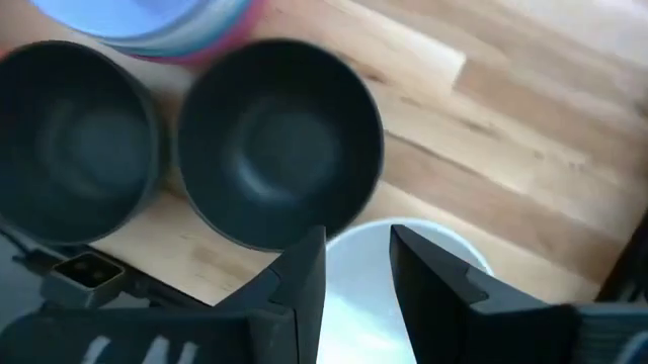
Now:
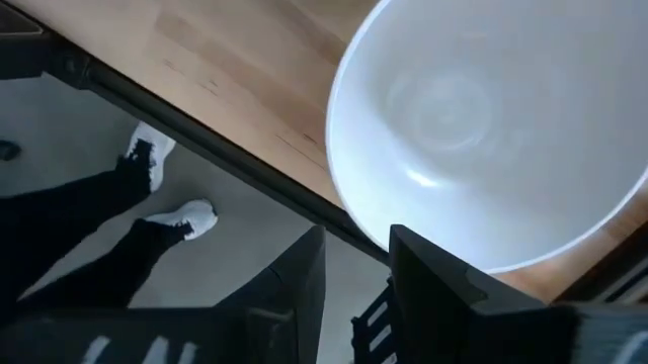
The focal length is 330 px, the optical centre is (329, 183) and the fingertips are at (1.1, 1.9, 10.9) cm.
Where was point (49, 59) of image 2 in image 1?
[125, 283]
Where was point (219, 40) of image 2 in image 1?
[232, 259]
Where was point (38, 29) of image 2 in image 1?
[122, 270]
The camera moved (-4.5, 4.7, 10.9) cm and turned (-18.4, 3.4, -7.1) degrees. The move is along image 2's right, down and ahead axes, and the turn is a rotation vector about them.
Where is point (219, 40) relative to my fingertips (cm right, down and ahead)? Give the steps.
Same point in image 1: (232, 259)
Lens distortion: small
Corrected for the turn = (232, 259) rotated by (18.4, -3.4, 7.1) degrees = (210, 138)
Disparity in y = 138 - 40 = 98 px
Pixels from centre = 138 - 183 = -45 px
Depth = (focal length × move down - pixels from centre × move ahead) / disparity = (330 × 4.7 - (-45) × 10.9) / 98 = (1551 - (-490.5)) / 98 = 2041.5 / 98 = 20.8 cm
Right of the camera = (x - centre x) × depth / focal length = (219 - 329) × 20.8 / 330 = -6.9 cm
Down from the camera = (y - centre y) × depth / focal length = (40 - 183) × 20.8 / 330 = -9.0 cm
Offset = (right, down, depth) - fingertips = (-6.9, -9.0, 20.8) - (1.1, 1.9, 10.9) = (-8.0, -10.9, 9.9) cm
Between the fingers? no
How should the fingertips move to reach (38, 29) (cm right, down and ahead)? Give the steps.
Same point in image 1: (122, 270)
Lens distortion: small
Corrected for the turn = (122, 270) rotated by (18.4, -3.4, 7.1) degrees = (95, 136)
Disparity in y = 136 - 29 = 107 px
Pixels from centre = 136 - 183 = -47 px
Depth = (focal length × move down - pixels from centre × move ahead) / disparity = (330 × 4.7 - (-47) × 10.9) / 107 = (1551 - (-512.3)) / 107 = 2063.3 / 107 = 19.3 cm
Right of the camera ≈ -17.2 cm
Down from the camera ≈ -9.1 cm
Offset = (right, down, depth) - fingertips = (-17.2, -9.1, 19.3) - (1.1, 1.9, 10.9) = (-18.3, -11.0, 8.4) cm
Between the fingers? no
